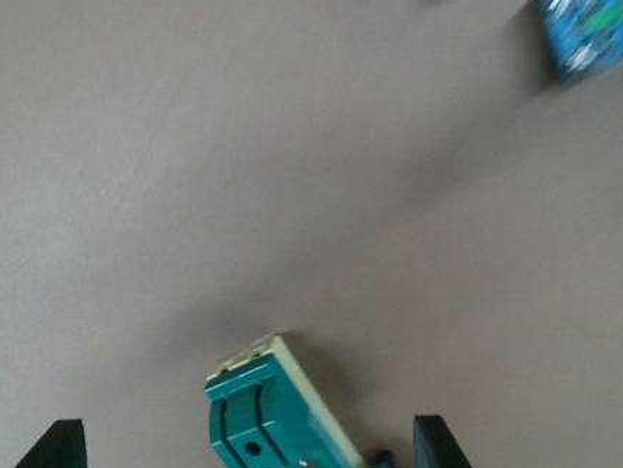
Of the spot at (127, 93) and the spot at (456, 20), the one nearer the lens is the spot at (456, 20).
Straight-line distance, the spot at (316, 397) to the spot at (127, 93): 7.3 in.
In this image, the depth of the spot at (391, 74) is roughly 9.6 in.
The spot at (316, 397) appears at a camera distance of 11.9 in.
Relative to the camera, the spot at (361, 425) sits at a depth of 12.3 in.
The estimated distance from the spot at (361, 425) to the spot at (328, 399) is 0.9 in.
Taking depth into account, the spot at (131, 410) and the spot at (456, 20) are 11.0 in apart.
